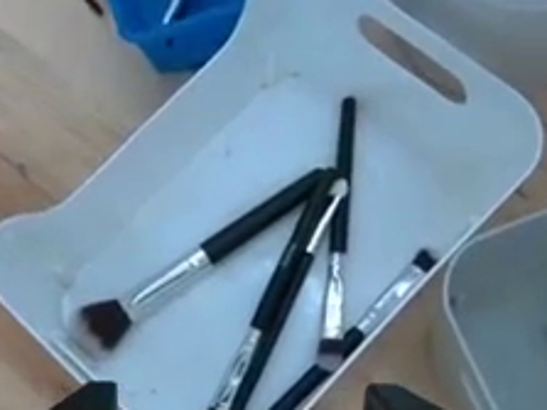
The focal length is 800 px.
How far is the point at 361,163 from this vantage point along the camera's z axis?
399 millimetres

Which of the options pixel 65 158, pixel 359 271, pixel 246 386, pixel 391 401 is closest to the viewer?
pixel 391 401

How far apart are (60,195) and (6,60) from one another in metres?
0.089

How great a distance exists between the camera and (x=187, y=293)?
374 mm

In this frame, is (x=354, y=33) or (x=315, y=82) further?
(x=315, y=82)

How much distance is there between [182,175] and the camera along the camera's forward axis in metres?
0.397

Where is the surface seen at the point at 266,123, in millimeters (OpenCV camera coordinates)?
(-5, -40, 408)

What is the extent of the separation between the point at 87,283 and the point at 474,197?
0.185 m

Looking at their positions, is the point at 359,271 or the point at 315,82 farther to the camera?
the point at 315,82

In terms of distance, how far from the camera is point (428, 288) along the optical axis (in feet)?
1.238

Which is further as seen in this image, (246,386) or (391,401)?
(246,386)

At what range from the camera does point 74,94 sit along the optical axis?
0.421 m

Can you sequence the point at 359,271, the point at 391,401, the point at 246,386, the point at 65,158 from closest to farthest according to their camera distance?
the point at 391,401 → the point at 246,386 → the point at 359,271 → the point at 65,158

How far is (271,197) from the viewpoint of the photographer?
392 mm

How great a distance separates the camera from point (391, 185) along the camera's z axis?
15.51 inches

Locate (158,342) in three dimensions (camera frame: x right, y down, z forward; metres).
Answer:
(-0.054, 0.064, 0.366)

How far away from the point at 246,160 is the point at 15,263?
131 mm

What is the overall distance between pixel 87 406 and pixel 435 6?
1.034 feet

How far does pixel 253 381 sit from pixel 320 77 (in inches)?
6.18

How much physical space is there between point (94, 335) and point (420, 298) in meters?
0.151

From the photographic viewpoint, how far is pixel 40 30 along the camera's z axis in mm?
436

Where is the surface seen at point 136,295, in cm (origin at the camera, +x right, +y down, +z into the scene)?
(-6.4, 4.2, 36.4)

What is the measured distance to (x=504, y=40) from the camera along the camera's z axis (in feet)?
1.208
